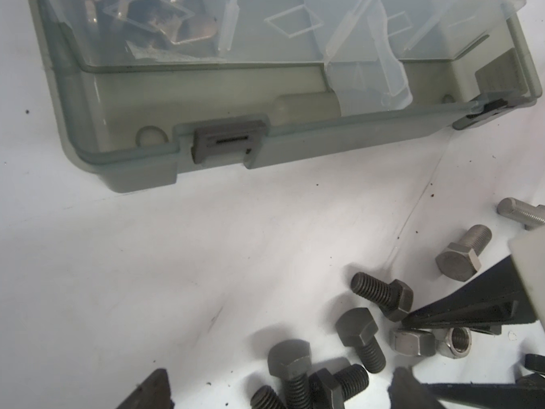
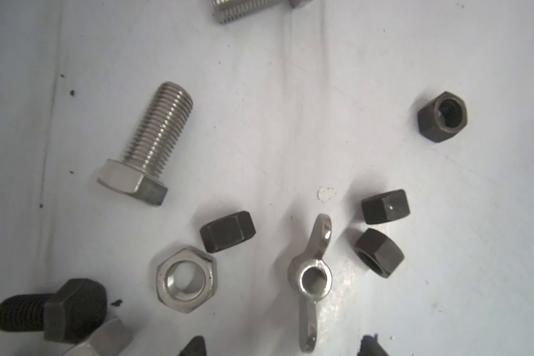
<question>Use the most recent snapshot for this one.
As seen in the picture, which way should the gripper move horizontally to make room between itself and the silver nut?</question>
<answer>Right.</answer>
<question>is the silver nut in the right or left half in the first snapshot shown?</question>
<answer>Right.</answer>
